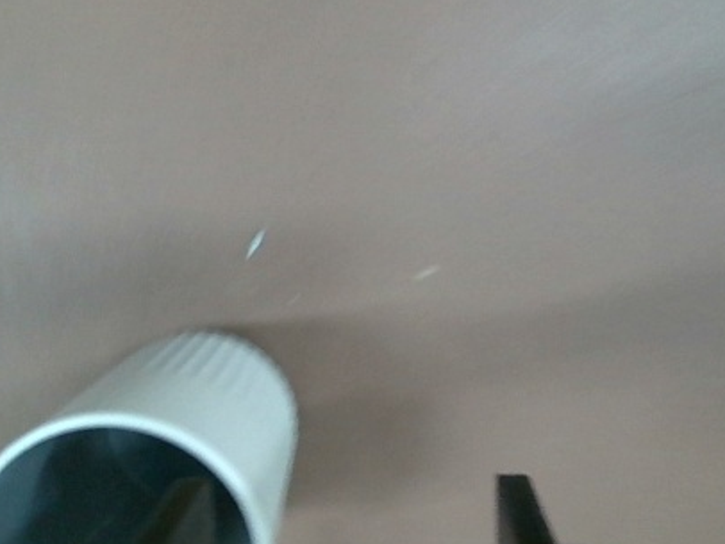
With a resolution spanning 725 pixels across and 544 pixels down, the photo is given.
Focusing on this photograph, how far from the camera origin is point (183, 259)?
269 mm

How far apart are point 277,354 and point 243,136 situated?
0.09 metres

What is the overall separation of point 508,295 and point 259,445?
0.11 metres

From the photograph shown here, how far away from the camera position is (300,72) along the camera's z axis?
0.837ft

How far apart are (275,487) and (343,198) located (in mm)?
107

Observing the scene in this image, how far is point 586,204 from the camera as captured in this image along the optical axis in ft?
0.86

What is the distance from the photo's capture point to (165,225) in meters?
0.27

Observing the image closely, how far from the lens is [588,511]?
0.28 meters

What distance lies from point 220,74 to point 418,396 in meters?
0.14

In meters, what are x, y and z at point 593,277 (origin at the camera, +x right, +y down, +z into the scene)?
(0.090, 0.002, 0.266)

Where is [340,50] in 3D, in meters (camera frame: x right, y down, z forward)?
(-0.008, -0.082, 0.253)

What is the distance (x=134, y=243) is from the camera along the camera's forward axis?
0.875 ft

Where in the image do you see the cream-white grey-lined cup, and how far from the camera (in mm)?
(143, 491), 266 mm

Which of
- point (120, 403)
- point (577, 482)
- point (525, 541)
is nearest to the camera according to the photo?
point (525, 541)

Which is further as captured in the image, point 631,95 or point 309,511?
point 309,511

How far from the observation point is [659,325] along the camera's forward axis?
0.27 m

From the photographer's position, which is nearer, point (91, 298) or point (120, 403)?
point (120, 403)

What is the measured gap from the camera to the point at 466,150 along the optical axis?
25.9 cm
